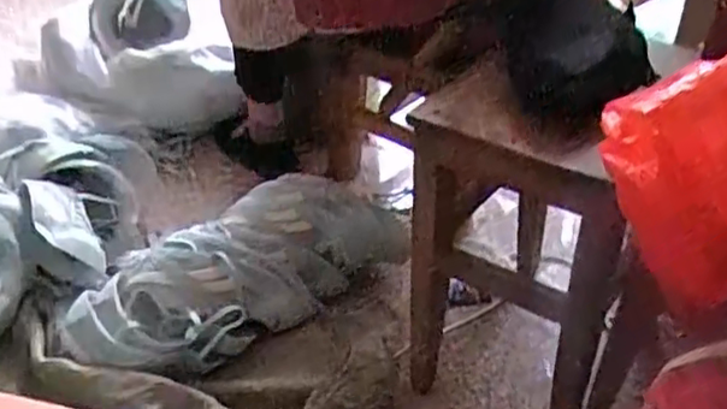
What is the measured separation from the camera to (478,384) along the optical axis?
102.3cm

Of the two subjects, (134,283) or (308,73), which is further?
(308,73)

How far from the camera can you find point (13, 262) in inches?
42.61

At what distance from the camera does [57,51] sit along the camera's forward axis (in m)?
1.64

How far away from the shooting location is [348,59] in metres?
1.19

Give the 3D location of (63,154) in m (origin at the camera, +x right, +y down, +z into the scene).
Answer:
(-0.498, -0.083, 1.252)

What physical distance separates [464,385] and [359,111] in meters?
0.51

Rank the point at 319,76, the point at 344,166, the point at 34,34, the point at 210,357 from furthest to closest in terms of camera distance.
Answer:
the point at 34,34 > the point at 344,166 > the point at 319,76 > the point at 210,357

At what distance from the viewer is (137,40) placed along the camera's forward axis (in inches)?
60.39

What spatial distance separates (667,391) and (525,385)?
0.60 meters

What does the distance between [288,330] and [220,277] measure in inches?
4.72

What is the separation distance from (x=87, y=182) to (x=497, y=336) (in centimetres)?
71.9

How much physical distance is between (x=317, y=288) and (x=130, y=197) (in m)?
0.41

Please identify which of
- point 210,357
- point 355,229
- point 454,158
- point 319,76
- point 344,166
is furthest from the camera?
point 344,166

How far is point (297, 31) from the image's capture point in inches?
45.81

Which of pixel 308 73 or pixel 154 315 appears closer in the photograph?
pixel 154 315

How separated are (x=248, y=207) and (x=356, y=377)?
0.30 m

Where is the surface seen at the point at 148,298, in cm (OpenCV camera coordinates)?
(-28.9, 12.7, 101.5)

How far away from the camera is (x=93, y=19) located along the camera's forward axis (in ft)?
5.14

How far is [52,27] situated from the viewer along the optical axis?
5.275 feet

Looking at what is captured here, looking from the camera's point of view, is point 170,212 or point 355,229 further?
point 170,212

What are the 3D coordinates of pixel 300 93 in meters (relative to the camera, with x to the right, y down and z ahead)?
(-0.111, -0.195, 1.324)

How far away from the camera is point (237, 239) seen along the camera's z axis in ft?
3.45
